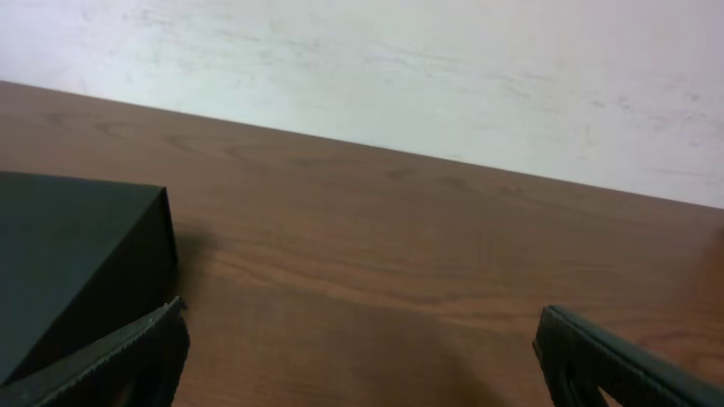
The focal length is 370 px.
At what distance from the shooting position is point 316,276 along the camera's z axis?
13.48 inches

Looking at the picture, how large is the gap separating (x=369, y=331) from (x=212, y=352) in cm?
11.9

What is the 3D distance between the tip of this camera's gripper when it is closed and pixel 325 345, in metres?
0.202

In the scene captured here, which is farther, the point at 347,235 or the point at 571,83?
the point at 571,83

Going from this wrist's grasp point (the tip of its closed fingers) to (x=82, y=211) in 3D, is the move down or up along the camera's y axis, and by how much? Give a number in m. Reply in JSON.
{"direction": "up", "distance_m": 0.028}

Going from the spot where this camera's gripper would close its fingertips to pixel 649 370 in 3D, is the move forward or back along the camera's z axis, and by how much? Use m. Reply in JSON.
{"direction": "back", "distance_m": 0.031}

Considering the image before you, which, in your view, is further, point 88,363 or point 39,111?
point 39,111

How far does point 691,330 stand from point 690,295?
63 millimetres

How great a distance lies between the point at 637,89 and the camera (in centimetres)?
51.7

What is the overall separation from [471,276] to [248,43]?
455 millimetres

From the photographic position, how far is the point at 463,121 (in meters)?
0.570

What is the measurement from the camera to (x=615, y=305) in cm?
36.1

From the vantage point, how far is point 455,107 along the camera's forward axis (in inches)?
22.08

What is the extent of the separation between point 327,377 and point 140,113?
1.793ft

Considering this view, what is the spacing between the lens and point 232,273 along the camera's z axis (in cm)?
33.2

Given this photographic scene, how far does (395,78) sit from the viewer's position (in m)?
0.548

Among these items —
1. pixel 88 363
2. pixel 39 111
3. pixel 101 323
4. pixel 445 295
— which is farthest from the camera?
pixel 39 111

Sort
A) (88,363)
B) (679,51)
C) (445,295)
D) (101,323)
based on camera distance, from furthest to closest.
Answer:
(679,51) > (445,295) > (101,323) > (88,363)

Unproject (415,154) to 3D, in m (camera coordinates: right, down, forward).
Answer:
(0.094, -0.079, 0.608)

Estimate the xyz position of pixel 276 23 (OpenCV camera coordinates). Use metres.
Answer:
(-0.119, -0.258, 0.527)

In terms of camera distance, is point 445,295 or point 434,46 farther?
point 434,46

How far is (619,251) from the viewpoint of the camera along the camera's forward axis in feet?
1.456

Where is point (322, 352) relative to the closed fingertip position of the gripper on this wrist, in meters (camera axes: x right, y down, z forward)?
(-0.027, 0.078, 0.181)

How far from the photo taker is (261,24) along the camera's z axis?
1.740ft

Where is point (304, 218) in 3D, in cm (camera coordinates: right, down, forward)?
(-6.1, 1.9, 41.8)

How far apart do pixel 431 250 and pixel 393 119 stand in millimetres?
260

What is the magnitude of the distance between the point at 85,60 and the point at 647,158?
0.917 meters
